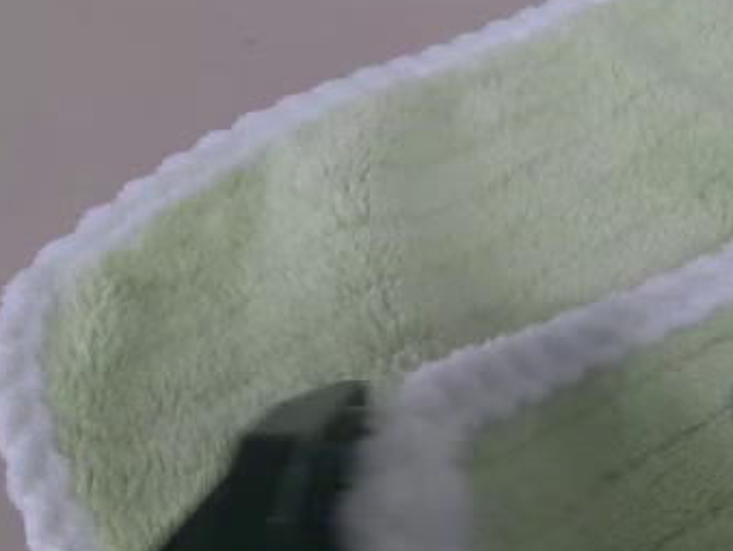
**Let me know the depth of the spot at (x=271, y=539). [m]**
0.068

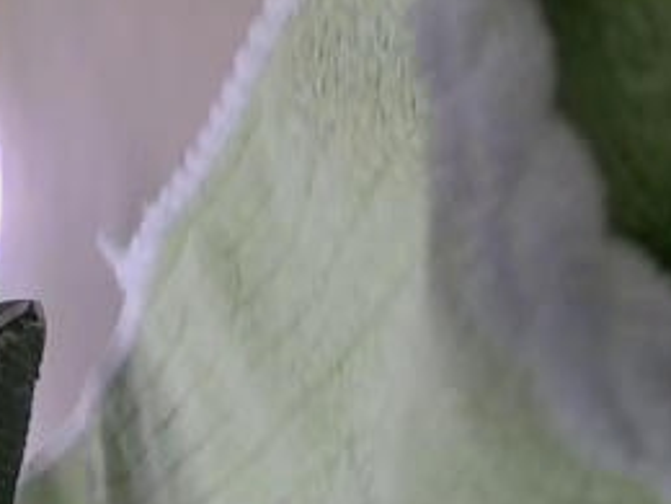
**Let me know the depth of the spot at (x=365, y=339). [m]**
0.139

